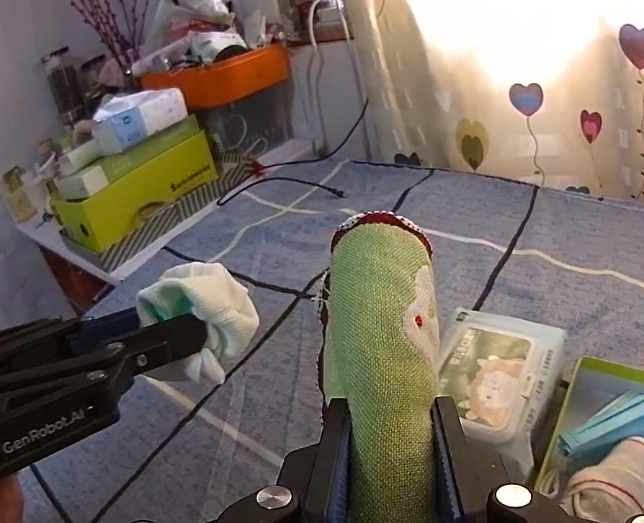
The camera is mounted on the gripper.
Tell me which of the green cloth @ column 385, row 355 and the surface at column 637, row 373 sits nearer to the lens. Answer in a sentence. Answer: In this photo, of the green cloth @ column 385, row 355 and the surface at column 637, row 373, the one closer to the camera is the green cloth @ column 385, row 355.
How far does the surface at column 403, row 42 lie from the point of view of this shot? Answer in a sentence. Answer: In camera coordinates, the surface at column 403, row 42 has a depth of 59.3cm.
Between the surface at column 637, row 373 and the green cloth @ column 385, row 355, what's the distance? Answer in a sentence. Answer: The estimated distance from the green cloth @ column 385, row 355 to the surface at column 637, row 373 is 25.5cm.
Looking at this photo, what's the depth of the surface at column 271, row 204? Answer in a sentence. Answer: The surface at column 271, row 204 is at a depth of 64.7cm.
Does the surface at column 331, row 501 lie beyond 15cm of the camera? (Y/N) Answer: N
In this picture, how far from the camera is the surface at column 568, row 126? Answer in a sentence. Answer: The camera depth at the surface at column 568, row 126 is 52.1cm.
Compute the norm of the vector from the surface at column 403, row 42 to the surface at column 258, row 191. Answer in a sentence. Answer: The distance separating the surface at column 403, row 42 and the surface at column 258, row 191 is roughly 32.0cm.
